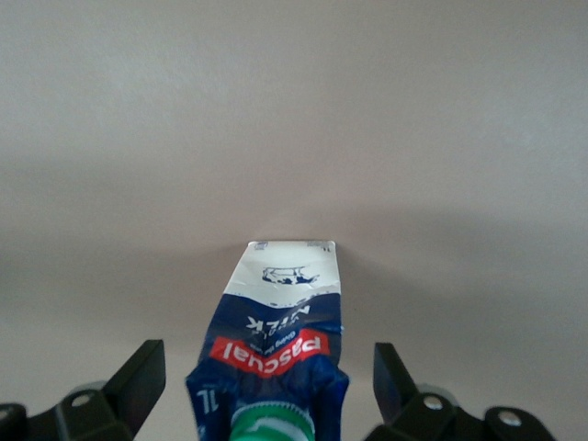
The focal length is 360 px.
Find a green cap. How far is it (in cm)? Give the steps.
Pixel: (266, 420)
Edge pixels: (232, 421), (311, 421)
Span in the image = 311 - 232 = 79 px
Physical span ≈ 2.7 cm
Depth = focal length × physical span / span in the image = 360 × 2.7 / 79 = 12.3 cm
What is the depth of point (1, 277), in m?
0.329
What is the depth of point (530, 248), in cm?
29.7
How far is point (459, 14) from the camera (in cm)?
26.1
